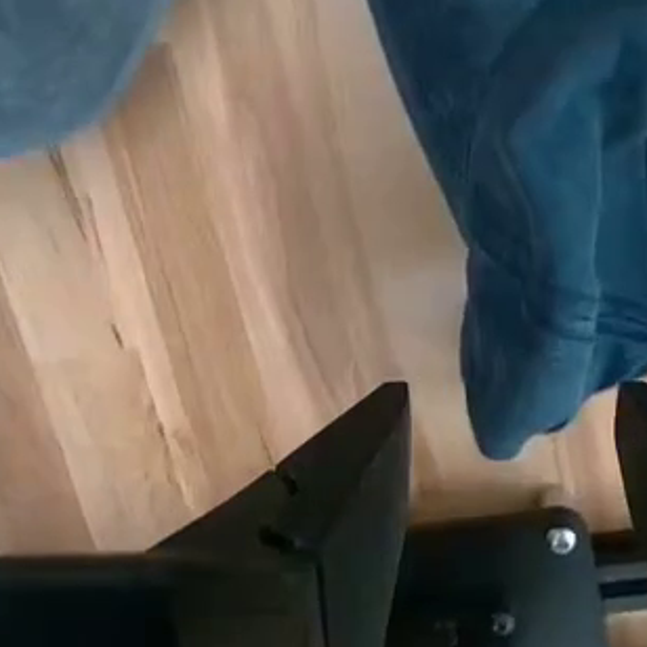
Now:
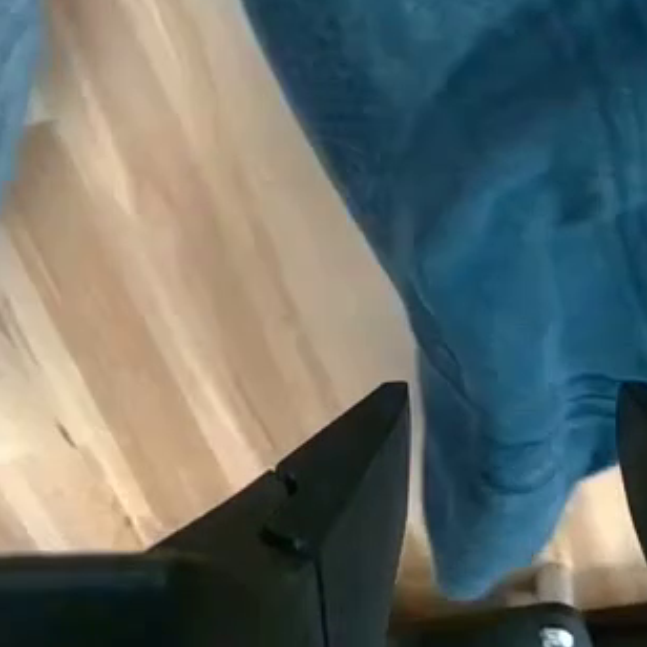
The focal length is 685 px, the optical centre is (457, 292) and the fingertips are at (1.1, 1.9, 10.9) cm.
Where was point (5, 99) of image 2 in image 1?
[149, 7]
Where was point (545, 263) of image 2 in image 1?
[603, 157]
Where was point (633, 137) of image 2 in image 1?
out of view
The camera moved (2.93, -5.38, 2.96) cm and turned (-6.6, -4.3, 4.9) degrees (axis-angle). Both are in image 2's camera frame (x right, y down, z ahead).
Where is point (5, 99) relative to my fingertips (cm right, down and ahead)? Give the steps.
Match in image 1: (149, 7)
Lens distortion: small
Corrected for the turn = (149, 7) rotated by (6.6, 4.3, -4.9) degrees = (168, -53)
Parallax in x = 168 - 5 = 163 px
Pixels from centre = 168 - 457 = -289 px
Depth = (focal length * move right - pixels from centre * move ahead) / parallax = (685 * 2.93 - (-289) * 2.96) / 163 = (2007.05 - (-855.44)) / 163 = 2862.49 / 163 = 17.6 cm
Right of the camera ~ -11.8 cm
Down from the camera ~ -5.0 cm
From the fingertips = (right, down, depth) - fingertips = (-11.8, -5.0, 17.6) - (1.1, 1.9, 10.9) = (-12.9, -6.9, 6.7) cm
Would closing now pinch that exact spot? no
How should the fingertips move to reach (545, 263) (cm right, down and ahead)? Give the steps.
Match in image 1: (603, 157)
Lens distortion: small
Corrected for the turn = (603, 157) rotated by (6.6, 4.3, -4.9) degrees = (647, 54)
Parallax in y = 54 - 263 = -209 px
Pixels from centre = 54 - 292 = -238 px
Depth = (focal length * move down - pixels from centre * move ahead) / parallax = (685 * (-5.38) - (-238) * 2.96) / (-209) = (-3685.3 - (-704.48)) / (-209) = -2980.82 / (-209) = 14.3 cm
Right of the camera = (x - centre x) * depth / focal length = (545 - 457) * 14.3 / 685 = 1.8 cm
Down from the camera = (y - centre y) * depth / focal length = (263 - 292) * 14.3 / 685 = -0.6 cm
From the fingertips = (right, down, depth) - fingertips = (1.8, -0.6, 14.3) - (1.1, 1.9, 10.9) = (0.7, -2.5, 3.4) cm
Would closing now pinch that exact spot? no
